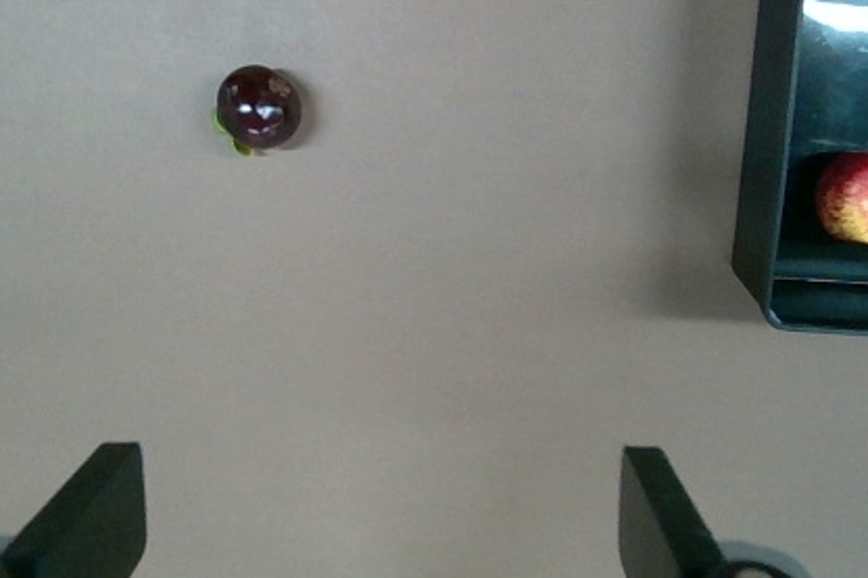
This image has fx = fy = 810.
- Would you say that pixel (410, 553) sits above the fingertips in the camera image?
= no
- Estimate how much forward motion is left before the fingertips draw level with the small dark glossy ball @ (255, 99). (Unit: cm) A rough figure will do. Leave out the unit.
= 41
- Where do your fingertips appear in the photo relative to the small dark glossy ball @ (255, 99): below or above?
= below
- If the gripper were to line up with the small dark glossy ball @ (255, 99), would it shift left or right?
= left
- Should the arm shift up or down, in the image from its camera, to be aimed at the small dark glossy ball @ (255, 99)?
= up
